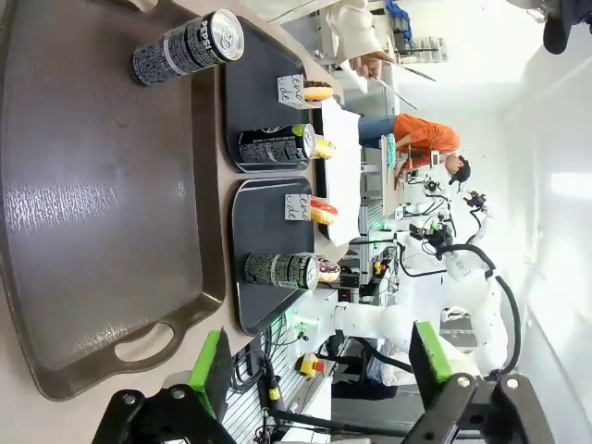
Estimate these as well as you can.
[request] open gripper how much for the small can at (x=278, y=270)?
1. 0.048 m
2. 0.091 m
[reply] 1.
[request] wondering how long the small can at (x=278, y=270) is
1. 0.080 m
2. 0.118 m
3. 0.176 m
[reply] 2.
